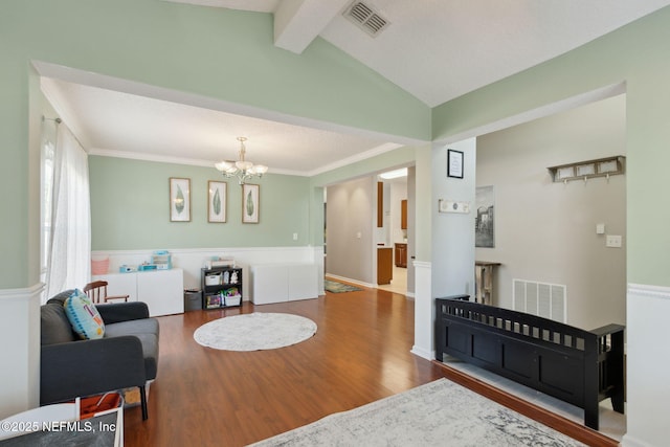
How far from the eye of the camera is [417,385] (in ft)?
8.96

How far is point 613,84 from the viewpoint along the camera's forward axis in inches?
79.4

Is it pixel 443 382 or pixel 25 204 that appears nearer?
pixel 25 204

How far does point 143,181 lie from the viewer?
16.9 ft

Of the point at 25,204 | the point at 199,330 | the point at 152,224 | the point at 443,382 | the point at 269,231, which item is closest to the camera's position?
the point at 25,204

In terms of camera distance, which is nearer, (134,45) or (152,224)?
(134,45)

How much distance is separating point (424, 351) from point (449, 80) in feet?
8.84

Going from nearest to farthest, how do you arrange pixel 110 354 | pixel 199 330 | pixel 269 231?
pixel 110 354 → pixel 199 330 → pixel 269 231

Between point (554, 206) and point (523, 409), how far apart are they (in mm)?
2762

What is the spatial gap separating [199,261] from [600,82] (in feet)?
18.7

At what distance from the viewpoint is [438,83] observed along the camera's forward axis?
2896 millimetres

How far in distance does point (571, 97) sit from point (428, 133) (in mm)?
1271

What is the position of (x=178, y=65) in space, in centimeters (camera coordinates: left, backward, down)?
(101, -204, -102)

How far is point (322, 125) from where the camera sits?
8.81 ft

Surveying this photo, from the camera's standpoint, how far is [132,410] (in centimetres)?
234

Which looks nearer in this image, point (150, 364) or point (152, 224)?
point (150, 364)

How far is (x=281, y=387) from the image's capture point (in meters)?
2.68

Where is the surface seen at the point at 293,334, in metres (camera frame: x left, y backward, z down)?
(0.52, -4.01, 1.41)

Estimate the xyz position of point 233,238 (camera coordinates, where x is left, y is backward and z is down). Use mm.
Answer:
(1908, -5965, 277)

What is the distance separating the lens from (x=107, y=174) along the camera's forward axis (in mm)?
4883

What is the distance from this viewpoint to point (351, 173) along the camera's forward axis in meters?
5.31

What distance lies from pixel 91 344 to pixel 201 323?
2.51 meters

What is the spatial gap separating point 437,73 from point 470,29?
55 cm
